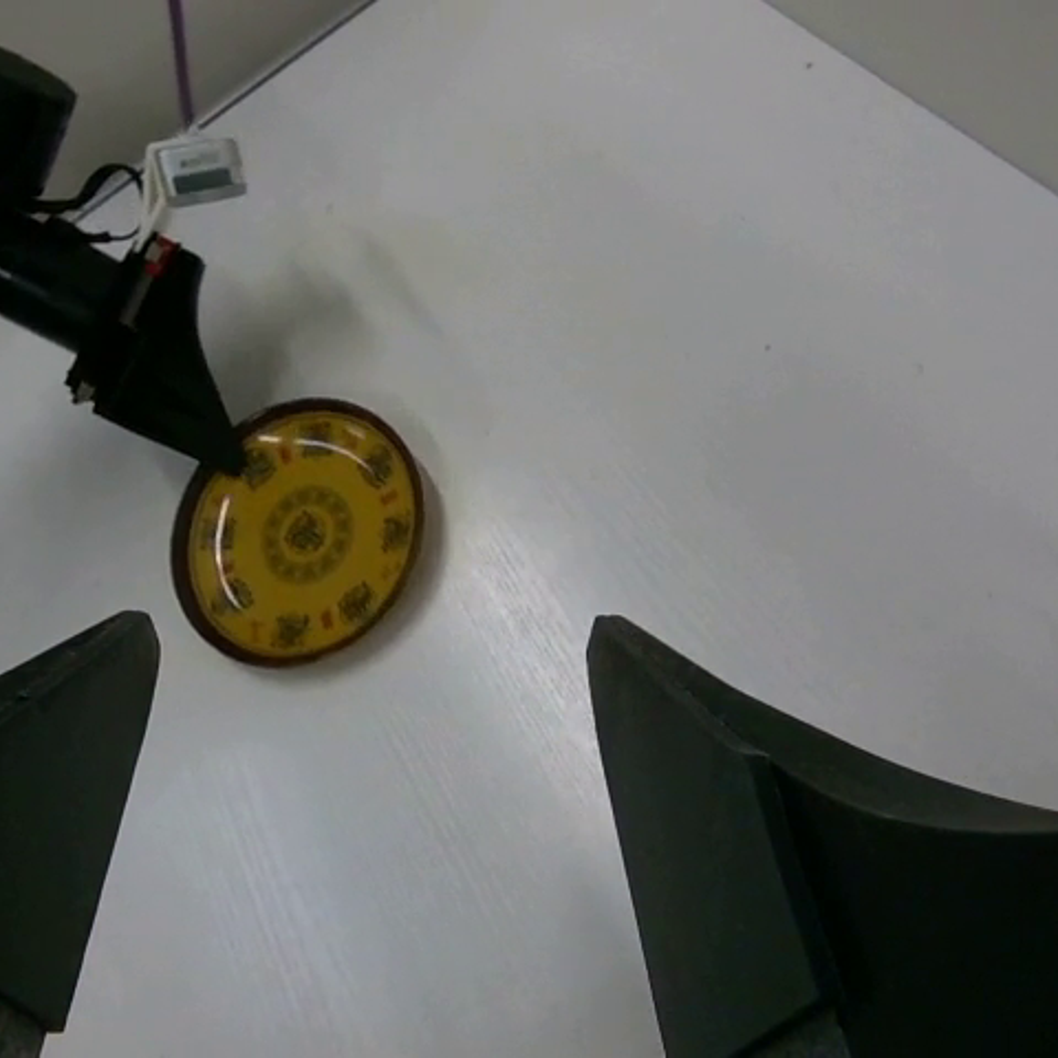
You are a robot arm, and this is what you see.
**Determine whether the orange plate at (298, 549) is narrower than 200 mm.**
Yes.

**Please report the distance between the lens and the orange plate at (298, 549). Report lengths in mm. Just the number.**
468

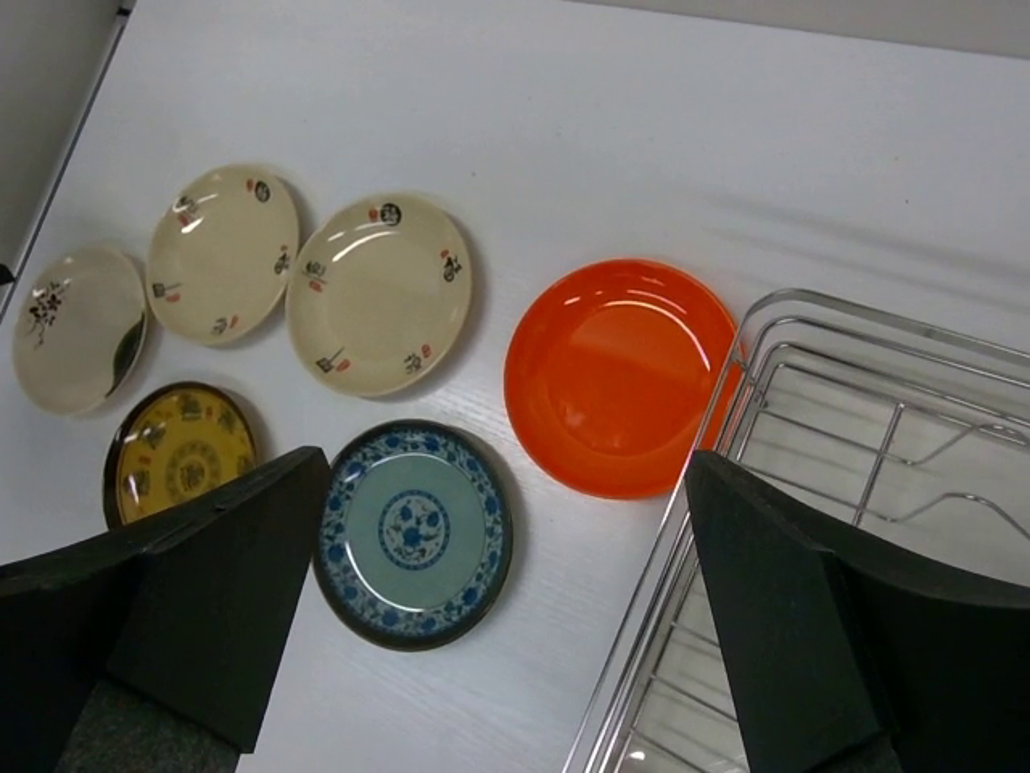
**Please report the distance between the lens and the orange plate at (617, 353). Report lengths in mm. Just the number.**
410

